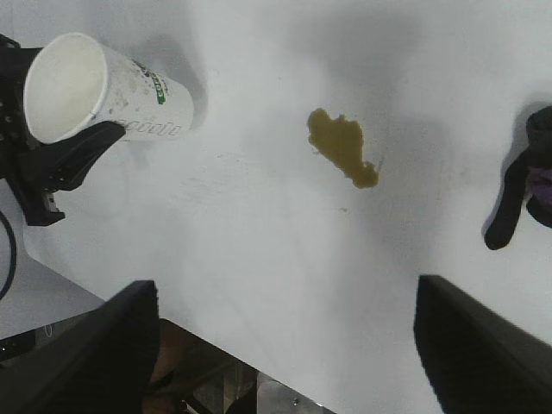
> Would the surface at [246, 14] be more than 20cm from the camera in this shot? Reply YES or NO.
YES
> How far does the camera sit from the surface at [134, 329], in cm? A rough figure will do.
10cm
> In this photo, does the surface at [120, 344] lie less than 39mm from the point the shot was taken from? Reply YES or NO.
NO
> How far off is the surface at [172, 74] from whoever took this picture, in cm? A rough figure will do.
48cm
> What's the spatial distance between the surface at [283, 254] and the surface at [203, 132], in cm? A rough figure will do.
15cm
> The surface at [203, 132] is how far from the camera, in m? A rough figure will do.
0.46m
